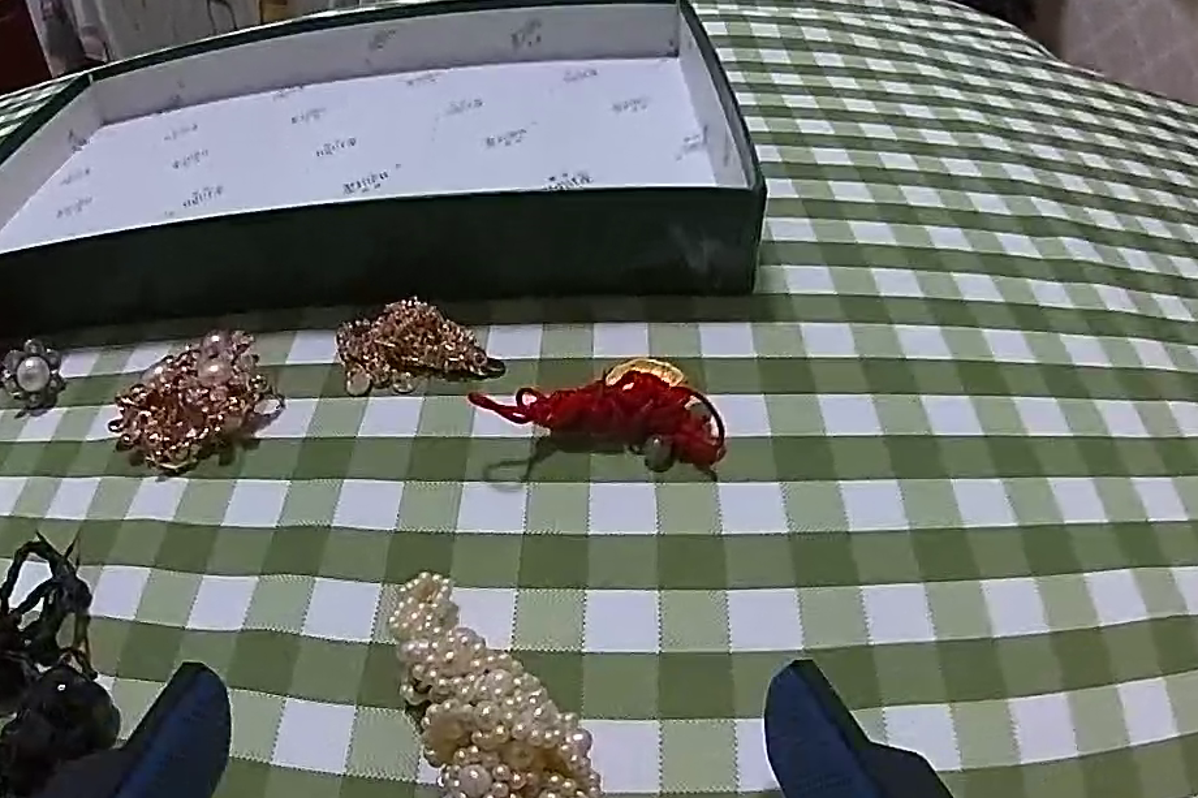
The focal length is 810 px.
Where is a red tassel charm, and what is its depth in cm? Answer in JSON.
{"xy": [641, 404], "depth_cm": 18.3}
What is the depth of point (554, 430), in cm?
19.1
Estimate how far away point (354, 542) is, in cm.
17.7
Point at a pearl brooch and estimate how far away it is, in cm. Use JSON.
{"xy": [511, 755], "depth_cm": 12.4}
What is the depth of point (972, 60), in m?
0.35
